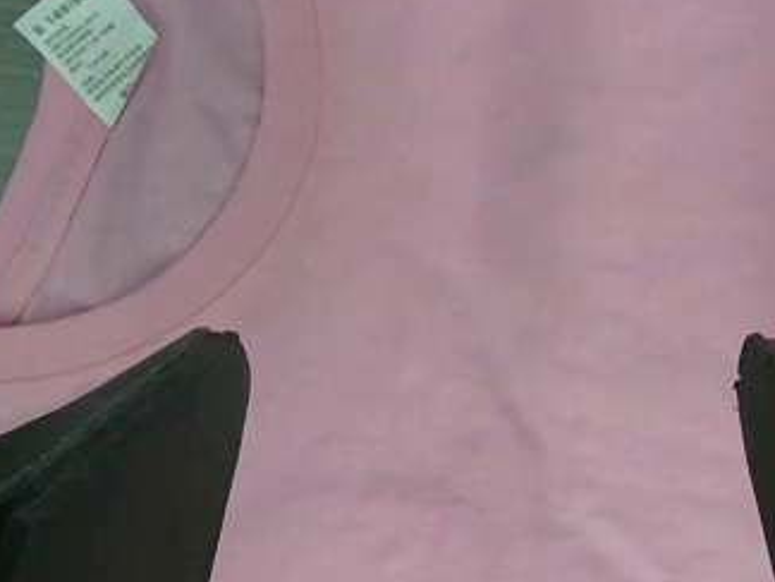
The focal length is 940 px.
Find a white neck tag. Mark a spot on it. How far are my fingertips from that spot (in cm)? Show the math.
Where the fingertips would meet: at (490, 360), depth ≈ 14.9 cm
White neck tag: at (87, 41), depth ≈ 28.5 cm
Ahead = object depth - fingertip depth = 28.5 - 14.9 = 13.6 cm
Right of the fingertips ≈ -12.6 cm
Down from the fingertips ≈ -8.0 cm
Total distance = sqrt(ahead^2 + right^2 + down^2) = sqrt(13.6^2 + (-12.6)^2 + (-8.0)^2) = 20.2 cm
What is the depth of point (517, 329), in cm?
31.7
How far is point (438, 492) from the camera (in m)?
0.317
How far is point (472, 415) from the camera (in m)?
0.317
